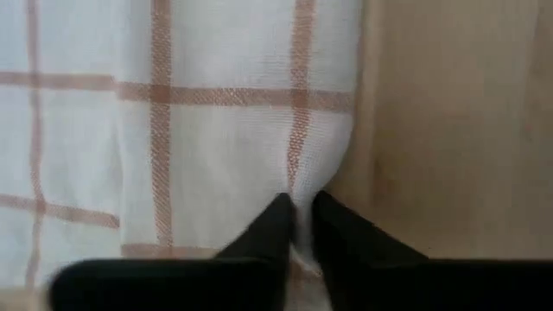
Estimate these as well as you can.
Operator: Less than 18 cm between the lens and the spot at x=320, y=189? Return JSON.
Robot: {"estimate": true}
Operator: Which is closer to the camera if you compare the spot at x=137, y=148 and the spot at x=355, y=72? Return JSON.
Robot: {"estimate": "spot at x=355, y=72"}
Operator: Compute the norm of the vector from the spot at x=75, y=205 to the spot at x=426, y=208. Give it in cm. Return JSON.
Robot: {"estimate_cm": 16}
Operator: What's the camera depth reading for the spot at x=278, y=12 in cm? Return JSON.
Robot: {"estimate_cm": 10}
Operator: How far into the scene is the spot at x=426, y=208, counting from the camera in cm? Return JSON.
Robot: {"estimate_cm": 9}
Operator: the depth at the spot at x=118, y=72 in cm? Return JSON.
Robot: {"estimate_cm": 12}
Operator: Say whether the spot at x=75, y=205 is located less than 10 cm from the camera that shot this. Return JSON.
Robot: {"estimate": false}
